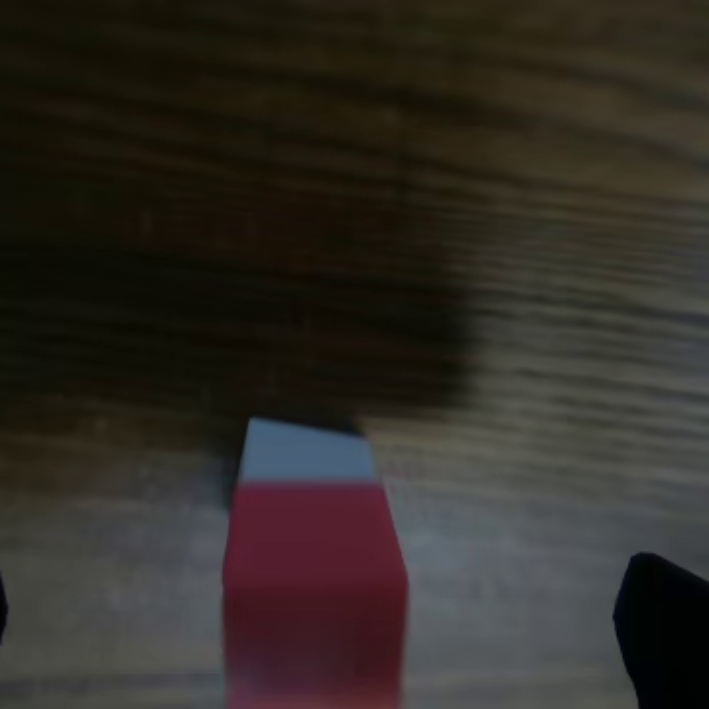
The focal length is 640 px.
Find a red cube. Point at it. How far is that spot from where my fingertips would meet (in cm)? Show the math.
Where the fingertips would meet: at (302, 592), depth ~ 9.6 cm
Red cube: at (316, 562), depth ~ 8.7 cm
Ahead = object depth - fingertip depth = 8.7 - 9.6 = -0.9 cm
Right of the fingertips ~ 0.2 cm
Down from the fingertips ~ -0.8 cm
Total distance = sqrt(ahead**2 + right**2 + down**2) = sqrt((-0.9)**2 + 0.2**2 + (-0.8)**2) = 1.2 cm
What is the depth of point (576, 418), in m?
0.136
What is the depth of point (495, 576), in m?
0.148
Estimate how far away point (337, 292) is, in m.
0.126
